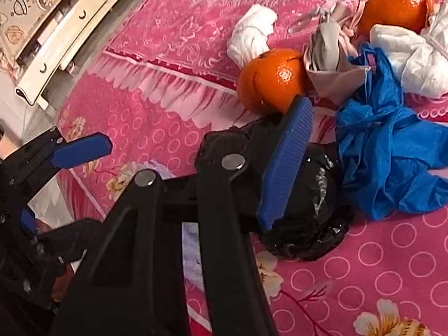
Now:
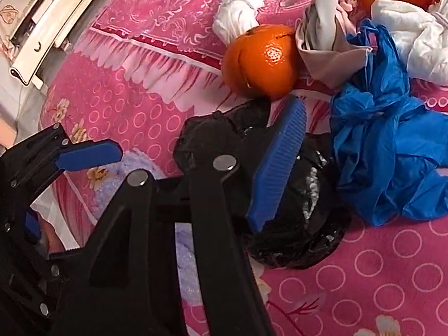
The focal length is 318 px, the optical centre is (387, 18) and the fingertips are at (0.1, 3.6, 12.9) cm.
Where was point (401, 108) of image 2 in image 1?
[395, 117]
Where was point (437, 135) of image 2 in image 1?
[428, 141]
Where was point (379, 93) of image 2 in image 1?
[377, 106]
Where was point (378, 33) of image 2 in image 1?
[376, 55]
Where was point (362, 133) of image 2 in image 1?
[363, 139]
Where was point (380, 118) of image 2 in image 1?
[378, 126]
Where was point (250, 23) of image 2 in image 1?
[262, 48]
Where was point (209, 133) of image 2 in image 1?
[226, 145]
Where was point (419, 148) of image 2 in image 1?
[412, 151]
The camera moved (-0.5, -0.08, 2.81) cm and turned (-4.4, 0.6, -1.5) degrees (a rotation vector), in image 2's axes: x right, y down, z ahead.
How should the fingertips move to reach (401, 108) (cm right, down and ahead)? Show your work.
In image 1: (395, 117)
Lens distortion: small
Corrected for the turn = (395, 117) rotated by (4.4, -0.6, 1.5) degrees = (389, 91)
Disparity in y = 91 - 108 = -17 px
Pixels from centre = 91 - 18 = 73 px
Depth = (focal length * move down - pixels from centre * move ahead) / disparity = (318 * (-0.08) - 73 * 2.81) / (-17) = (-25.44 - 205.13) / (-17) = -230.57 / (-17) = 13.6 cm
Right of the camera: about 0.6 cm
Down from the camera: about 4.0 cm
Offset = (right, down, depth) - fingertips = (0.6, 4.0, 13.6) - (0.1, 3.6, 12.9) = (0.5, 0.4, 0.7) cm
Between the fingers? yes
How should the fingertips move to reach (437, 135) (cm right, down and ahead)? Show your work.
In image 1: (428, 141)
Lens distortion: small
Corrected for the turn = (428, 141) rotated by (4.4, -0.6, 1.5) degrees = (421, 115)
Disparity in y = 115 - 135 = -20 px
Pixels from centre = 115 - 18 = 97 px
Depth = (focal length * move down - pixels from centre * move ahead) / disparity = (318 * (-0.08) - 97 * 2.81) / (-20) = (-25.44 - 272.57) / (-20) = -298.01 / (-20) = 14.9 cm
Right of the camera: about 2.5 cm
Down from the camera: about 5.8 cm
Offset = (right, down, depth) - fingertips = (2.5, 5.8, 14.9) - (0.1, 3.6, 12.9) = (2.4, 2.2, 2.0) cm
Between the fingers? no
